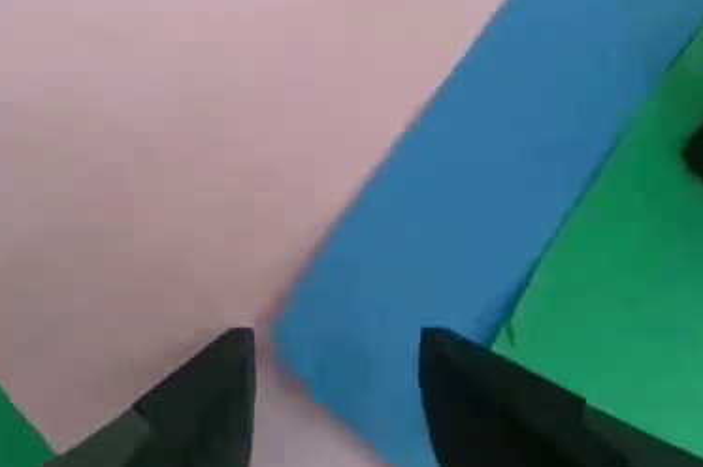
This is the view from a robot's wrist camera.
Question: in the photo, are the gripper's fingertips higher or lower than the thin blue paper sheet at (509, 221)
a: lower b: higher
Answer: a

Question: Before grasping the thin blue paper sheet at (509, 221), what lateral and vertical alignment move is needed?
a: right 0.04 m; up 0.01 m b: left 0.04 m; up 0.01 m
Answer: a

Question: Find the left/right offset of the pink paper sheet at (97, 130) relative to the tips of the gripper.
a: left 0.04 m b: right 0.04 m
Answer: a

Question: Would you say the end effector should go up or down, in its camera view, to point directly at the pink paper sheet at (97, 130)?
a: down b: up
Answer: b

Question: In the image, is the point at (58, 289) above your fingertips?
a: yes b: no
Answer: a

